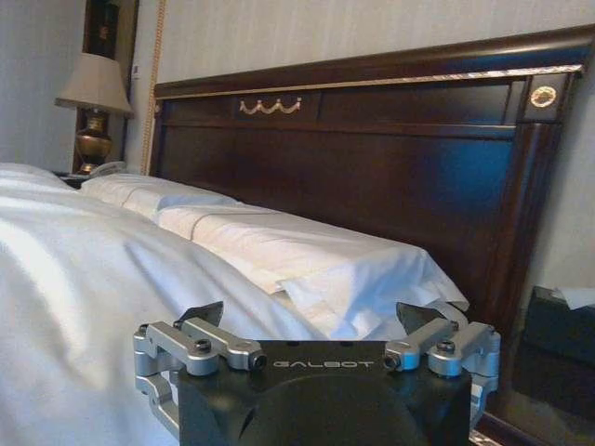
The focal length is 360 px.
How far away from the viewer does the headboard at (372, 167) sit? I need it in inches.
~42.2 in
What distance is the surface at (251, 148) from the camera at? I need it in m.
~1.459 m
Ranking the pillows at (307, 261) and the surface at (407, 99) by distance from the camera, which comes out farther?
the surface at (407, 99)
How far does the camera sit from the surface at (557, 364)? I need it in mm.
~647 mm
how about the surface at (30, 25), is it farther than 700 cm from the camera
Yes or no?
no
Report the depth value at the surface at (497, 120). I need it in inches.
~32.9 in
